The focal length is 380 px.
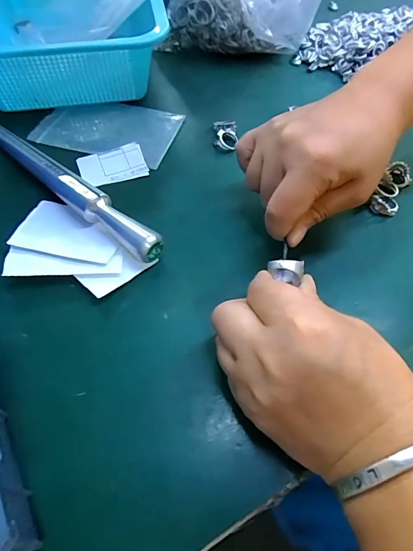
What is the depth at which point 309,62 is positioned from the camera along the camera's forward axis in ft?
1.342

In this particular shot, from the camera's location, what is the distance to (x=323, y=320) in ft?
0.572

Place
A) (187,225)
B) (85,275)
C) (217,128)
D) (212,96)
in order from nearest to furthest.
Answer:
1. (85,275)
2. (187,225)
3. (217,128)
4. (212,96)

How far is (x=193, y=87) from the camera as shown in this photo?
38.6 centimetres

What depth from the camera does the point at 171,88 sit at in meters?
0.382

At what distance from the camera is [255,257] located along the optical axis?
0.271 m

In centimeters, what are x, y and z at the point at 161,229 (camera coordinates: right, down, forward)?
(-3.3, -3.5, 28.1)

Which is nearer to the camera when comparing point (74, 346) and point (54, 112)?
point (74, 346)

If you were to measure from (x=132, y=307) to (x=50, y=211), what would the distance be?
4.38 inches

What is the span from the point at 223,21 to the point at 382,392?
1.270 ft

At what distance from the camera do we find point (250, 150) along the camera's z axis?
266mm

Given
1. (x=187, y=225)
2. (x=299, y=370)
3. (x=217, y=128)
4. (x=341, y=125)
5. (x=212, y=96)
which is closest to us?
(x=299, y=370)

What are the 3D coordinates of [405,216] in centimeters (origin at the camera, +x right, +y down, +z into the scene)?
(16.0, -4.7, 29.3)

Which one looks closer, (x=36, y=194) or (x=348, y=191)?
(x=348, y=191)

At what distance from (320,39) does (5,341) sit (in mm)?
442

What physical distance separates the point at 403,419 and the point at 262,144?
17.8cm

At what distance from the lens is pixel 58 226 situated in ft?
0.925

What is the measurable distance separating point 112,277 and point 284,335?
0.429 ft

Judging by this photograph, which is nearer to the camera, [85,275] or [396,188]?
[85,275]

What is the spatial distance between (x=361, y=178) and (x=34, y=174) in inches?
9.81

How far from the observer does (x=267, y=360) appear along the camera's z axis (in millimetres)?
178

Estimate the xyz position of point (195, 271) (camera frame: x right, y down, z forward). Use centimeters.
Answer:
(-0.7, -0.4, 26.7)

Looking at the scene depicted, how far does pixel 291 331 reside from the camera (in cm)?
17.4
